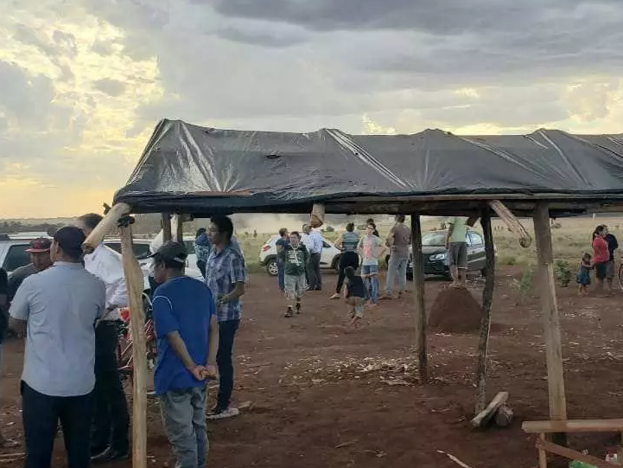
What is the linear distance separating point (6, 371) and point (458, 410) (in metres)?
7.06

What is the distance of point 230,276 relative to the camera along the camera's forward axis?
7877 millimetres

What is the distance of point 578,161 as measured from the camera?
724 centimetres

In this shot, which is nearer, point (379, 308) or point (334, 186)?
point (334, 186)

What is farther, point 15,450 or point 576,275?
point 576,275

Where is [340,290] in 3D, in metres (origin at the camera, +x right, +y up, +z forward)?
(0.74, -1.41, 19.78)

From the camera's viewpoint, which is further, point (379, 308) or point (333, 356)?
point (379, 308)

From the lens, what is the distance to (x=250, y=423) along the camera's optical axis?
843cm

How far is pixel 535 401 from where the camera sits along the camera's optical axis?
8947mm

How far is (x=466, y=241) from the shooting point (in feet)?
66.7

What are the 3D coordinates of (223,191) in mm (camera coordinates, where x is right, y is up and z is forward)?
(-678, 333, 6067)

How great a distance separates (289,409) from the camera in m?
8.97

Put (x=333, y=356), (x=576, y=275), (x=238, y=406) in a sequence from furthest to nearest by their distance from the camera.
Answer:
(x=576, y=275) → (x=333, y=356) → (x=238, y=406)

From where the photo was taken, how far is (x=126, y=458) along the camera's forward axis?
7.26 m

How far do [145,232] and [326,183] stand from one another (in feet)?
89.1

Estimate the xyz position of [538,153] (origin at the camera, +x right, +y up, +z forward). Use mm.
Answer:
(2209, 777, 7346)

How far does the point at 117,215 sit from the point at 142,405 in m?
1.45

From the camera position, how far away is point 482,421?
307 inches

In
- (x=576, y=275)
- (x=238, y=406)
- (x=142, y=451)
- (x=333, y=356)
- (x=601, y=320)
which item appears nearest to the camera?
(x=142, y=451)

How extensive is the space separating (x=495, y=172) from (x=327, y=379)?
15.2 ft

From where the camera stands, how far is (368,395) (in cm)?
944

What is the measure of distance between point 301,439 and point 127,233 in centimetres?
303

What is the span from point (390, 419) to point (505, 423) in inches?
48.1
